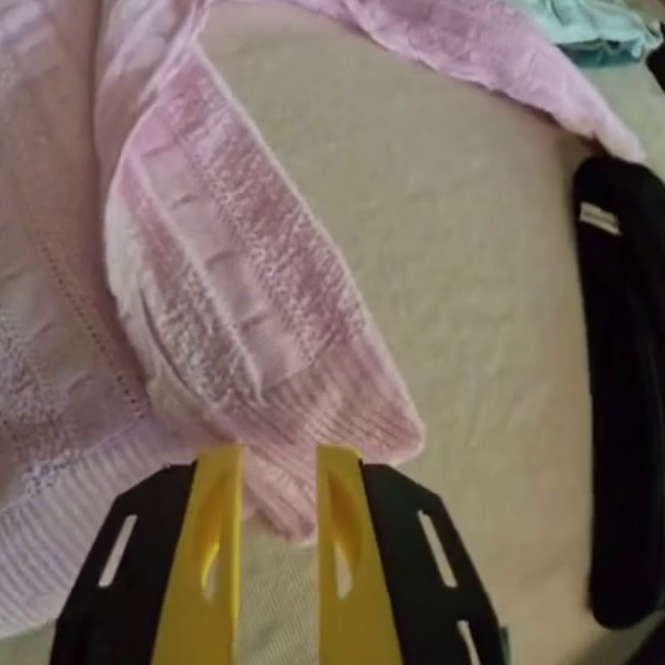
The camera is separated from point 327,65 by 22.5 cm.
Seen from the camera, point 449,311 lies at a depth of 20.4 cm.
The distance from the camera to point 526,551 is 18.8 cm.
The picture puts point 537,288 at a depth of 22.6 cm.
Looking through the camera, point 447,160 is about 22.9 cm away.
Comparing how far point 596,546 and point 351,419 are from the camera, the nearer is point 351,419.
